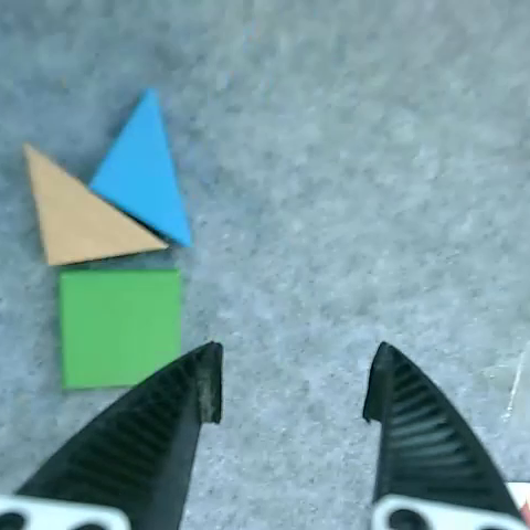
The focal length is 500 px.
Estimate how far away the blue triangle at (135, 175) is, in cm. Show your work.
Real size ≈ 2.4 cm
Edges: (90, 186), (174, 166)
Size in the image = sqrt((174 - 90)^2 + (186 - 166)^2) = 86 px
Depth = focal length * real size / size in the image = 500 * 2.4 / 86 = 14.0 cm
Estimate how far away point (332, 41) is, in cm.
16.0
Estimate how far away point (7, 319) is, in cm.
15.2
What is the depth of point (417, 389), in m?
0.10
